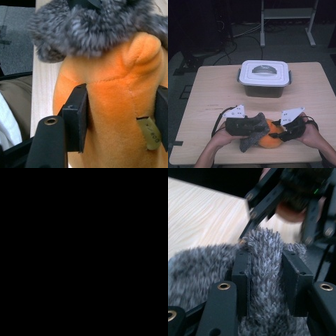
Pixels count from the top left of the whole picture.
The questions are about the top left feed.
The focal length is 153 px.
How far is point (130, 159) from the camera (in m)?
0.09
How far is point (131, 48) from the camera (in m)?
0.09
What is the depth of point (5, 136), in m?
0.25
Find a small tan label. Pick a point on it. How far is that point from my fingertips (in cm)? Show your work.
Where the fingertips would meet: pixel (117, 92), depth ≈ 11.2 cm
Small tan label: pixel (150, 134), depth ≈ 8.3 cm
Forward = object depth - fingertip depth = 8.3 - 11.2 = -2.9 cm
Right of the fingertips ≈ 1.6 cm
Down from the fingertips ≈ 2.1 cm
Distance = √(forward² + right² + down²) = √((-2.9)² + 1.6² + 2.1²) = 3.9 cm
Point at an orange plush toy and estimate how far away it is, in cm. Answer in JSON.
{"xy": [118, 87], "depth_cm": 9.4}
